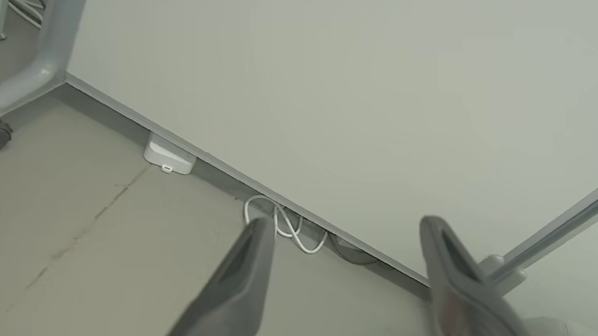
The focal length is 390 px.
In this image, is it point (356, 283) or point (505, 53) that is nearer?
point (505, 53)

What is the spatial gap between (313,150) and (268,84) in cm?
14.8

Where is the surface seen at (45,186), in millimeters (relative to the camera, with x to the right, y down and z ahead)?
(-395, 31, 668)

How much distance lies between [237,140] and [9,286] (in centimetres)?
40.9

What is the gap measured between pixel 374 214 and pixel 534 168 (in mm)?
331

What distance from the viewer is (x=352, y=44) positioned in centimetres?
64.3

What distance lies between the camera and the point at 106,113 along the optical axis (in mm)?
860

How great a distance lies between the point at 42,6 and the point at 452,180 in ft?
3.290

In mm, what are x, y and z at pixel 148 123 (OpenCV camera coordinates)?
(-280, -83, 794)

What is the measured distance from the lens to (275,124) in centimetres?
74.7

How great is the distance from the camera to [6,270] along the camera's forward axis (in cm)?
55.0

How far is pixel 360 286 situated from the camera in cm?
87.1

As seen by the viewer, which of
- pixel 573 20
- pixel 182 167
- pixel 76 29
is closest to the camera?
pixel 573 20

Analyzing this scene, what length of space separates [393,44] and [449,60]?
0.096 meters

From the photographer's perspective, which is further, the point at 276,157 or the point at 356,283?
the point at 356,283

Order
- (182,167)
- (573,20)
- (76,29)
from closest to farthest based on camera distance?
1. (573,20)
2. (76,29)
3. (182,167)

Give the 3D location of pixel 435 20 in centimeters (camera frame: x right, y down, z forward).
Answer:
(21.2, -23.1, 59.9)

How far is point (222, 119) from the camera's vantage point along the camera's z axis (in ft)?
2.495

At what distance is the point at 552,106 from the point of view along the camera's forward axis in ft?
2.063

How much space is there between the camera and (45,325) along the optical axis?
52.3cm

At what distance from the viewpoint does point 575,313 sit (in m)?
0.867

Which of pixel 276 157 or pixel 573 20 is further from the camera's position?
pixel 276 157

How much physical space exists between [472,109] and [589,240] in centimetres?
42.9
